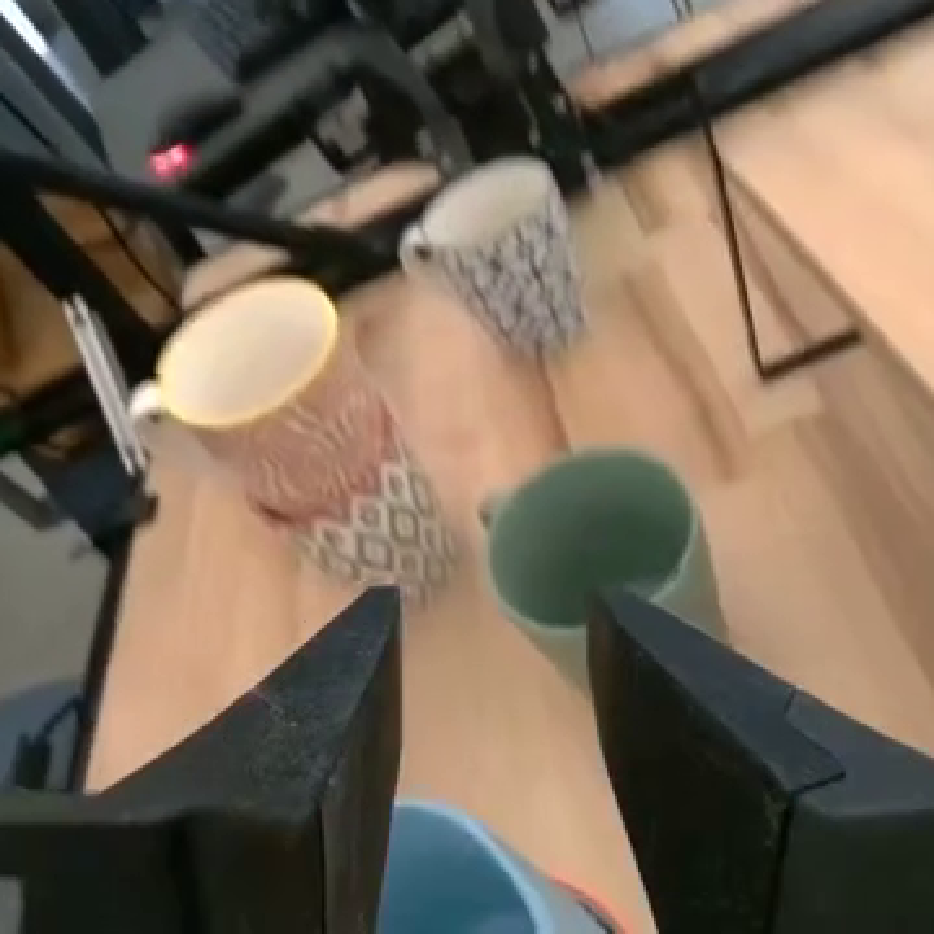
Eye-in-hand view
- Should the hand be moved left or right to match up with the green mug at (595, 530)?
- Right.
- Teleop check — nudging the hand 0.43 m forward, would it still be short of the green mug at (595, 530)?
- No.
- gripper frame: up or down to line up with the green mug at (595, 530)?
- Down.
